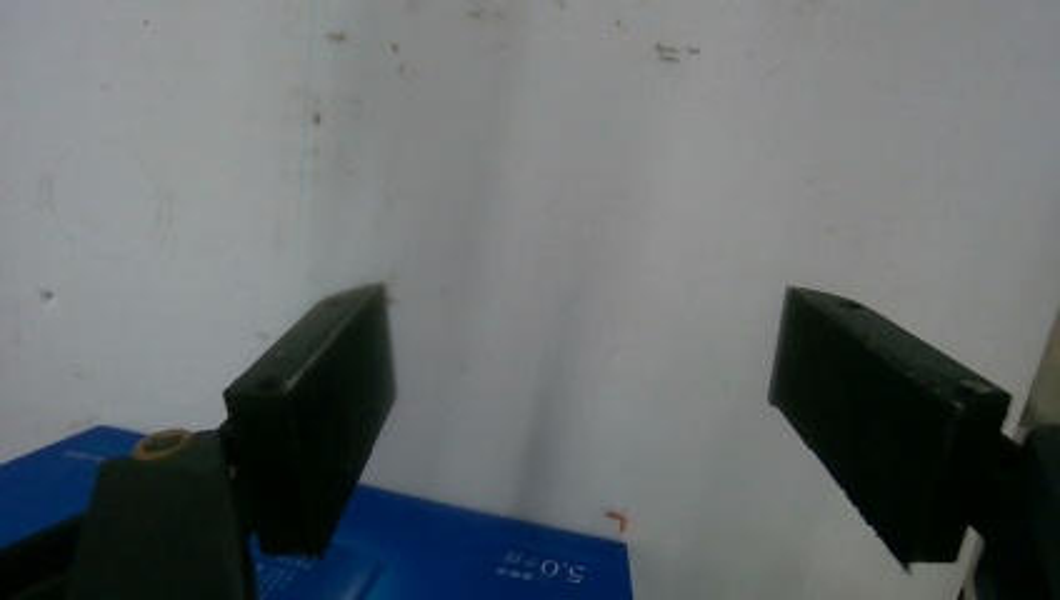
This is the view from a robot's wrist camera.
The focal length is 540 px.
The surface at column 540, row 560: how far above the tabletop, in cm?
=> 2.2
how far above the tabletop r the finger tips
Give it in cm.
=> 10.2
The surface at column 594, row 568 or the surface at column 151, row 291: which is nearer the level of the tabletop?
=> surface at column 151, row 291
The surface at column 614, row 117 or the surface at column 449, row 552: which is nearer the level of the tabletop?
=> surface at column 614, row 117
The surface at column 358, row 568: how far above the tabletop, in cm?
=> 4.4
